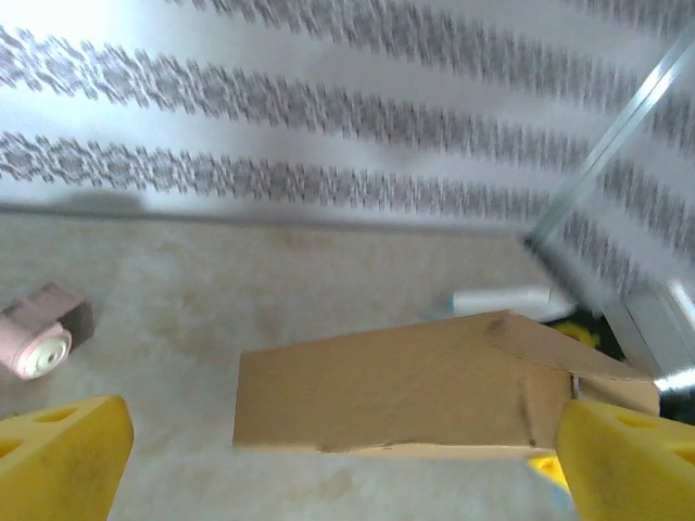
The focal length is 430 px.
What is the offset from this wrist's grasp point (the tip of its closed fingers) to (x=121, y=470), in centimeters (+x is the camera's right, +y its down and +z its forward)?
(-4.9, 1.1, -0.2)

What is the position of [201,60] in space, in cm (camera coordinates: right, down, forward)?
(-17.9, -26.3, 54.7)

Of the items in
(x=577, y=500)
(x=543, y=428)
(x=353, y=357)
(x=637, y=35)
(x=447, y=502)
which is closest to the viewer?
(x=577, y=500)

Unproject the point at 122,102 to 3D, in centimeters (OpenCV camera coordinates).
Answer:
(-28.5, -21.1, 55.4)

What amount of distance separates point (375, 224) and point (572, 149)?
1.401ft

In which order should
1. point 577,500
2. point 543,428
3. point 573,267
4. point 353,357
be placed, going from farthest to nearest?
point 573,267
point 353,357
point 543,428
point 577,500

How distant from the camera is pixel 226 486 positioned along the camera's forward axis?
419 millimetres

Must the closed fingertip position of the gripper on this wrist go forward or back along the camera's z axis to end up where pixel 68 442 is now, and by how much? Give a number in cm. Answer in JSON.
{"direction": "back", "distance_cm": 1.9}

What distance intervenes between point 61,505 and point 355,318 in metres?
0.570

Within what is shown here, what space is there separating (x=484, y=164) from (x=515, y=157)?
0.066 meters

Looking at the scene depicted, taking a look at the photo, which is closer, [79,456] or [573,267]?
[79,456]

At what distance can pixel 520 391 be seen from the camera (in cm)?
15.2

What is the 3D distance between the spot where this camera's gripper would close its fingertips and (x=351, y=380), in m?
0.102

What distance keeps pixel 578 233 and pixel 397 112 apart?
1.704ft

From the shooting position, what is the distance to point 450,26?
607 mm

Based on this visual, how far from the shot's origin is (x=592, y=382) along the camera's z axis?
0.171 meters

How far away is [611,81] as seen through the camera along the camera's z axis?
75.5 cm

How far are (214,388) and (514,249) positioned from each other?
71.1cm

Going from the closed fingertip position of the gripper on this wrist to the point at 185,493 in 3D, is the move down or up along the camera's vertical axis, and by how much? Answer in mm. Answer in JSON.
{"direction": "down", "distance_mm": 184}

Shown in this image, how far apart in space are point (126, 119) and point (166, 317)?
272 millimetres

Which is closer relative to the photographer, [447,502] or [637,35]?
[447,502]

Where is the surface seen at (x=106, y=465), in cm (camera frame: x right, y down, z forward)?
(-4.7, 4.1, 8.6)

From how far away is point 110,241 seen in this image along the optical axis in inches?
23.59

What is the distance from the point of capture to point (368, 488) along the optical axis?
18.13 inches

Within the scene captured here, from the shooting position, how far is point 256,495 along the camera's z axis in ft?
1.382

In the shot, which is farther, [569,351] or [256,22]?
[256,22]

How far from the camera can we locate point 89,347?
0.477m
